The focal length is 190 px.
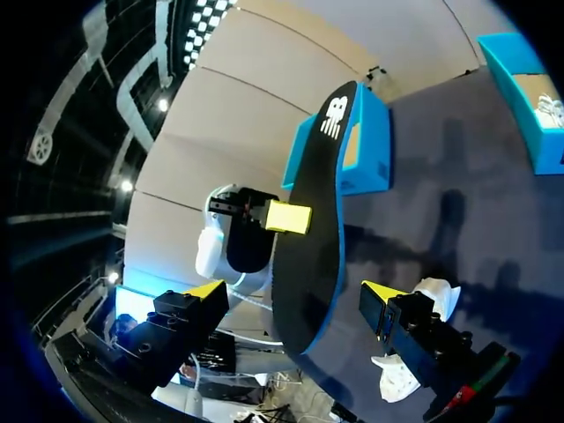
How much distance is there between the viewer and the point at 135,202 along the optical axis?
128.8 centimetres

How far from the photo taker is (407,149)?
0.42 metres

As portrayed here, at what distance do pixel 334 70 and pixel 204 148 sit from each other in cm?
170.3

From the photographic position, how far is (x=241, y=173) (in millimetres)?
1831

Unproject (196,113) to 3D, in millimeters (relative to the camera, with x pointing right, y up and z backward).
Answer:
(-994, 1054, -1486)

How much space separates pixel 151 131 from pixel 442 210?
609.0 cm

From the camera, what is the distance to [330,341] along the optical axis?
458 mm

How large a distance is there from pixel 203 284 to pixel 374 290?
2044 mm

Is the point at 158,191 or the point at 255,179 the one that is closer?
the point at 158,191

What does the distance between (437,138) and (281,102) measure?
1.88 metres

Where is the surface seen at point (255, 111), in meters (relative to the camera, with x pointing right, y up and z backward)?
(-0.419, 1.120, -1.719)

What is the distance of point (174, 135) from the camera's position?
148.3 centimetres

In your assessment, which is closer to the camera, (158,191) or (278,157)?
(158,191)

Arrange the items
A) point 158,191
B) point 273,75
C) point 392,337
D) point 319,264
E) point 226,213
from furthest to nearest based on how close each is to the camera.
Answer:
point 273,75 > point 158,191 > point 226,213 > point 319,264 > point 392,337

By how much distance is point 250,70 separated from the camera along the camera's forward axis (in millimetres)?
1463

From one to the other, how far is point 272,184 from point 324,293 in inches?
76.56

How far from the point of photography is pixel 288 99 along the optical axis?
5.863 ft

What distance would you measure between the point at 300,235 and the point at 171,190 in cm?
178.4

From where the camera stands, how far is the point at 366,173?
40.4 cm

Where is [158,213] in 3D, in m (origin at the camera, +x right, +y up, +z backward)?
(-1.296, 0.028, -1.419)

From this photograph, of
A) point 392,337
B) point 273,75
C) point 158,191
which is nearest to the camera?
point 392,337

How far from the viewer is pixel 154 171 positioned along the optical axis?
138.1 cm

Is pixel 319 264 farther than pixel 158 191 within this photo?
No
